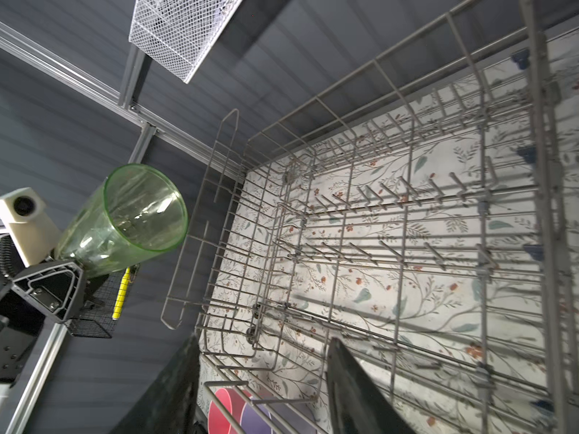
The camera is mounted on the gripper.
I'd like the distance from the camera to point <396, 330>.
Approximately 35.3cm
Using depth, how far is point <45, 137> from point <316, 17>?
Approximately 74.5cm
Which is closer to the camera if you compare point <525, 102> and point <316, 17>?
Point <525, 102>
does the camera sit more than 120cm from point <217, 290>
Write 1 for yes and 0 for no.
0
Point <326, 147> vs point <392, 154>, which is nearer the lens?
Point <392, 154>
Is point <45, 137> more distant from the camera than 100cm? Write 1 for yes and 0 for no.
0
